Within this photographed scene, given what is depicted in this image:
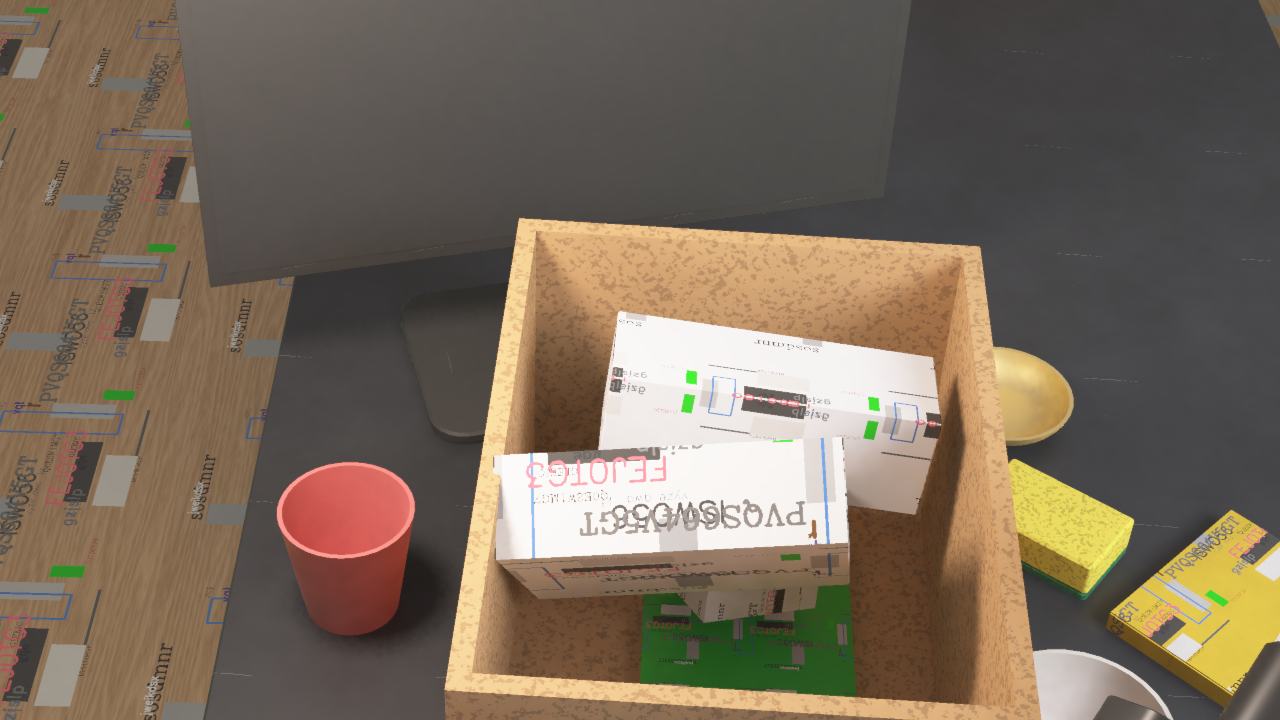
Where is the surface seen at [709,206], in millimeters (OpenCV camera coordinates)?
(51, -113, 1512)

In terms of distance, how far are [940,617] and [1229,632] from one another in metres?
0.201

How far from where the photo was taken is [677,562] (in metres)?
1.167

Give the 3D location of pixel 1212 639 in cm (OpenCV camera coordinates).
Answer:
(37.8, 18.4, 135.1)

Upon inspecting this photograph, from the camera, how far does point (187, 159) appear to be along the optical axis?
2922mm

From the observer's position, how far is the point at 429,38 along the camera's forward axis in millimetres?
1355

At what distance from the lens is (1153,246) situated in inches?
67.18

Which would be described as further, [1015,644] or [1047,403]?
[1047,403]

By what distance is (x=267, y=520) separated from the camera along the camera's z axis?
1.421 m

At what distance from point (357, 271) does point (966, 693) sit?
665 millimetres

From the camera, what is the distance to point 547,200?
4.815 feet

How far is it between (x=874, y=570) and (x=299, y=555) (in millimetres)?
393

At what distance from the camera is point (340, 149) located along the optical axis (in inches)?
54.82

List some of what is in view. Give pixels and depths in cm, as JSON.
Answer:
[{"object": "monitor", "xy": [517, 135], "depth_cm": 142.4}, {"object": "box", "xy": [675, 518], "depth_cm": 113.1}]

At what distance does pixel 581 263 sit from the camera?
1.338 m

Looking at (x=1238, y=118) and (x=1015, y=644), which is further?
(x=1238, y=118)

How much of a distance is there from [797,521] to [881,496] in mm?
165

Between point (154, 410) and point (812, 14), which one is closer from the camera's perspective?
point (812, 14)
